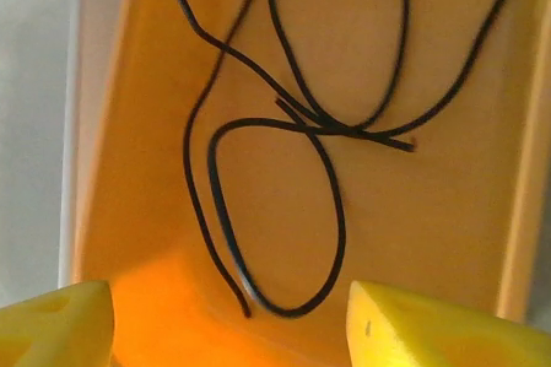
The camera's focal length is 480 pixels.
Does the orange bin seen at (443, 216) lie left or right of the jaws? right
how much further forward from the jaw tips to the orange bin
Give it in inches. Round it. Write numbers in words. three inches
